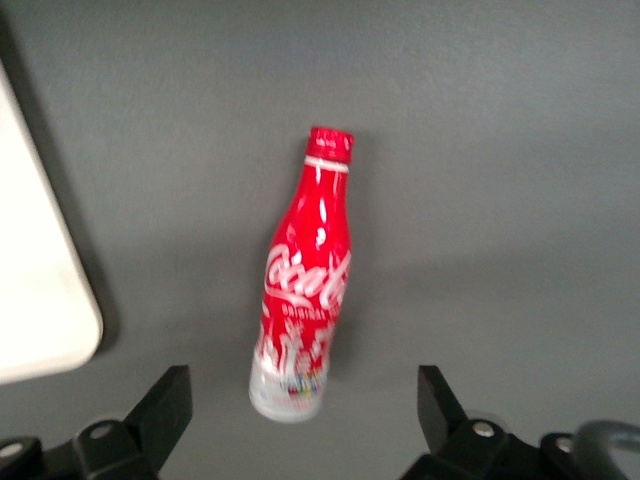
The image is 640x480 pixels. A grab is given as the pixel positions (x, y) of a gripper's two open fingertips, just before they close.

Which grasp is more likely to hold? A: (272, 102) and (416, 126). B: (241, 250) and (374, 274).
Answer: B

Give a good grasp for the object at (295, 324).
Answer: [[251, 267], [359, 285]]

